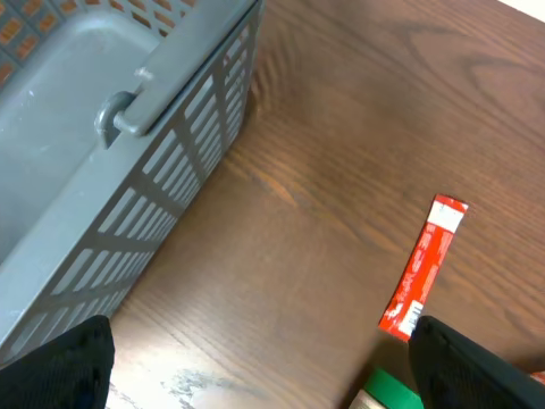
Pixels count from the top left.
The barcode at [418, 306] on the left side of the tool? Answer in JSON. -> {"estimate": false}
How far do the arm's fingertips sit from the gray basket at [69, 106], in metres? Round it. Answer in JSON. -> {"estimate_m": 0.38}
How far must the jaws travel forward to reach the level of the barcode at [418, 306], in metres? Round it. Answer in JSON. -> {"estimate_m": 0.22}
